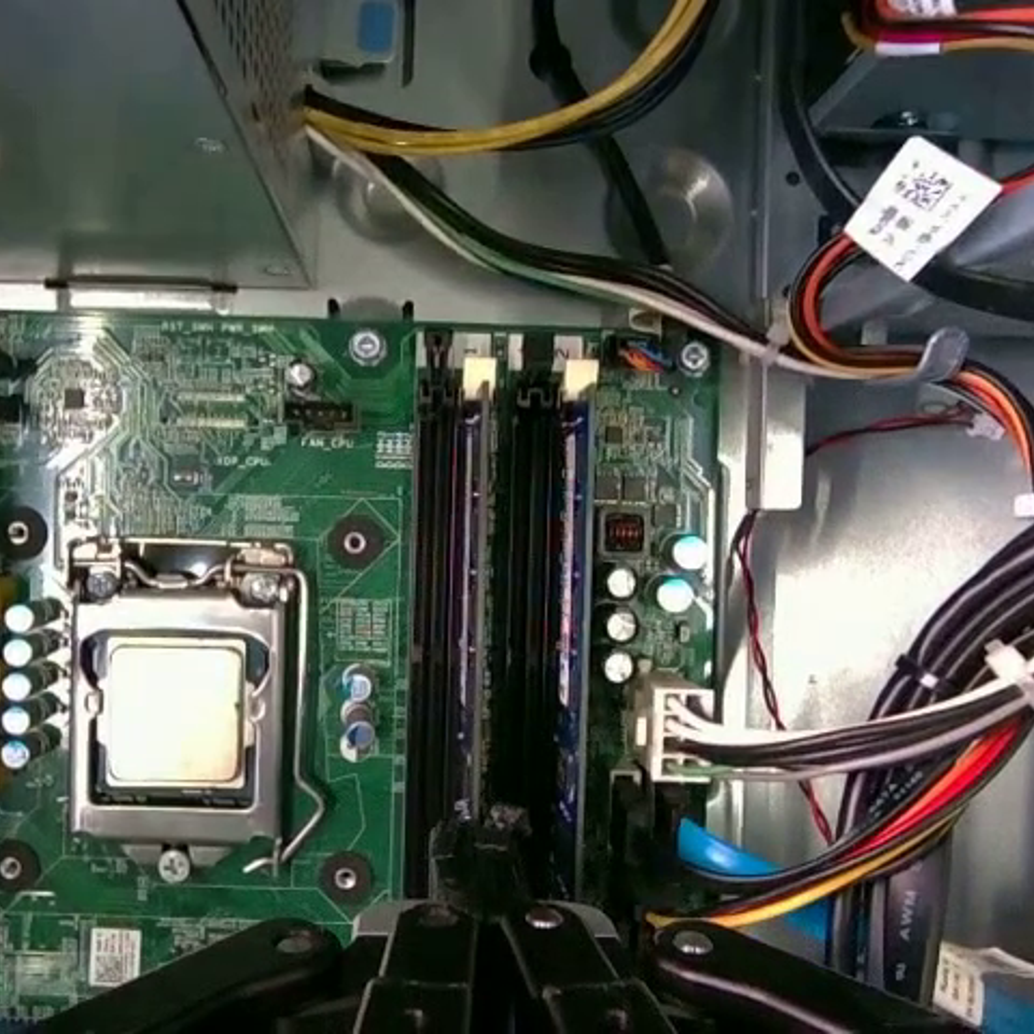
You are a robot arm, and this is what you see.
Question: How wide is the processor socket seen at (175, 714) where the fingers would close on it, in millimeters?
Answer: 30mm.

Question: i need the depth for the green motherboard seen at (166, 431)
Use millimeters.
Answer: 190mm.

Question: Quick one: depth of the similar stick seen at (571, 625), in millimeters?
Answer: 172mm.

